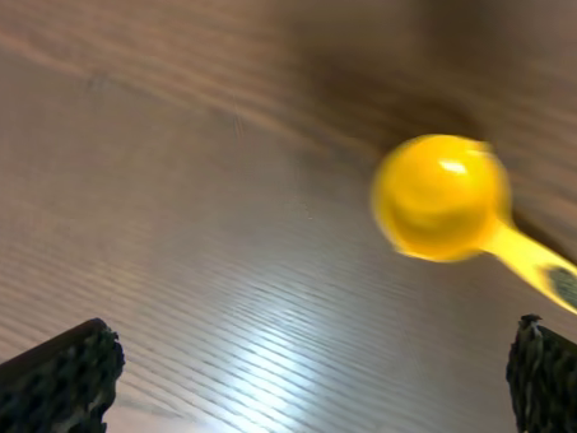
<question>Distance from the jaw tips to the yellow scoop along the approach axis? Give it in mm. Just the number.</question>
<answer>121</answer>
<question>To get my fingers lined up with the yellow scoop, which way and how far do I move sideways? Give it in mm. Just the number. Use signs: + is right.</question>
<answer>63</answer>
